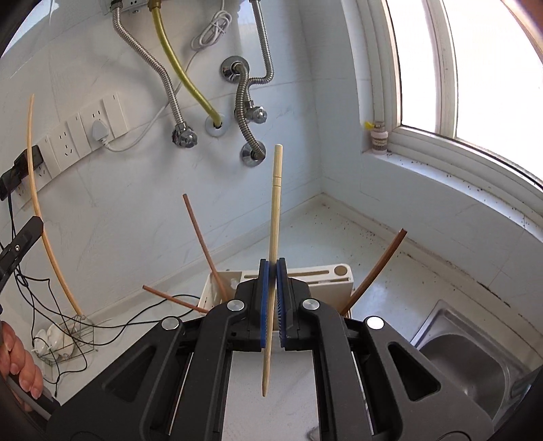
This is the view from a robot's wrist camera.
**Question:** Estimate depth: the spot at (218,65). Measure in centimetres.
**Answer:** 34.4 centimetres

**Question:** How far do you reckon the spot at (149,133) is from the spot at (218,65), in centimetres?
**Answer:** 19.9 centimetres

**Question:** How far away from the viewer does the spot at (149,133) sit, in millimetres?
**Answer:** 339 millimetres

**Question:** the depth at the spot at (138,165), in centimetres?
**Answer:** 35.3 centimetres

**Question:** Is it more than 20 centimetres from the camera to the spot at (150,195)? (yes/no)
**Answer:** yes

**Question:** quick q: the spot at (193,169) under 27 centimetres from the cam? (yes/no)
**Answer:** no

